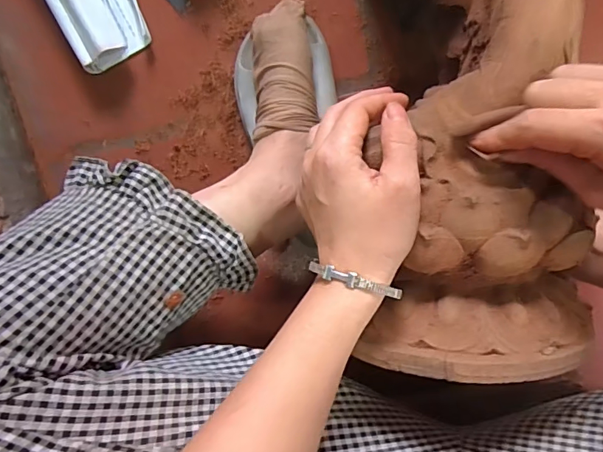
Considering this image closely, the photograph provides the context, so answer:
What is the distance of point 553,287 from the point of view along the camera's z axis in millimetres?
330

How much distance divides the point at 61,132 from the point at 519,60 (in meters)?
0.486

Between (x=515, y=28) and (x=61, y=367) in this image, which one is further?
(x=61, y=367)

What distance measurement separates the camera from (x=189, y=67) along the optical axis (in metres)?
0.500

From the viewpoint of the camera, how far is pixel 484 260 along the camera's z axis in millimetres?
280

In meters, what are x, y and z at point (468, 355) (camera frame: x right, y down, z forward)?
(0.104, 0.079, 0.286)

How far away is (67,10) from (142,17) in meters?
0.073

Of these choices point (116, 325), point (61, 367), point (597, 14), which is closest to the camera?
point (61, 367)

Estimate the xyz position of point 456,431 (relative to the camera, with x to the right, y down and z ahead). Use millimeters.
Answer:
(125, 163, 374)

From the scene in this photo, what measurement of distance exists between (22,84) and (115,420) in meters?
0.420

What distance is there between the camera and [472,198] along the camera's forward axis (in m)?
0.270

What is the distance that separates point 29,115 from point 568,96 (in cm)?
54.6

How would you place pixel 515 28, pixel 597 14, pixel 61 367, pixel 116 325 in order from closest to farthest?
pixel 515 28 → pixel 61 367 → pixel 116 325 → pixel 597 14

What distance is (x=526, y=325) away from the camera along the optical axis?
0.295 meters

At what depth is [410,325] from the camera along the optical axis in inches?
12.01

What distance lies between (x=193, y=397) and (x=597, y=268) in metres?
0.339

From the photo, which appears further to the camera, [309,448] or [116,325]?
[116,325]

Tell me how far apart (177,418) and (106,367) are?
6.6cm

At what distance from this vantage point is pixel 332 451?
33.3 centimetres

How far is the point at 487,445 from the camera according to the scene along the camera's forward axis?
0.355 metres

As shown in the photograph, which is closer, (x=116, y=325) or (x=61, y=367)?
(x=61, y=367)

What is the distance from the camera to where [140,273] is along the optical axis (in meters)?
0.335

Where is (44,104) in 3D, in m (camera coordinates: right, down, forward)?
(-0.293, -0.140, 0.532)
